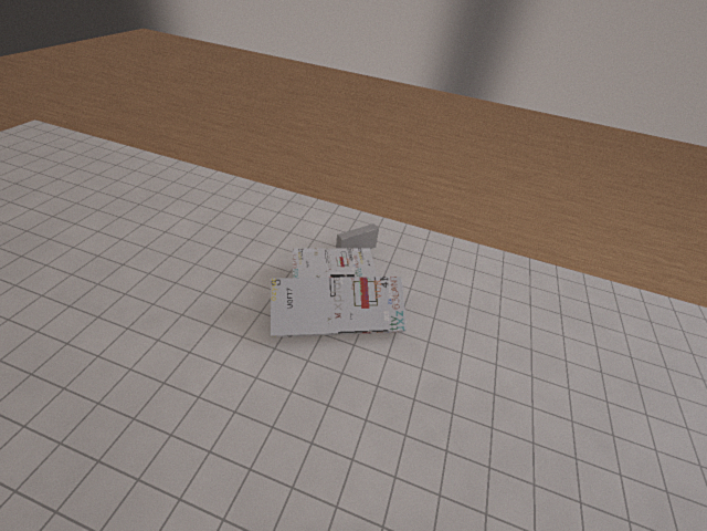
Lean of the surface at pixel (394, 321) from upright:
58°
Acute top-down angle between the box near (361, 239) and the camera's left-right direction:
33°
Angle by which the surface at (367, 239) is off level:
90°
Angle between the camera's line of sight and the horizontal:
41°
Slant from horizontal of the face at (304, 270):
0°
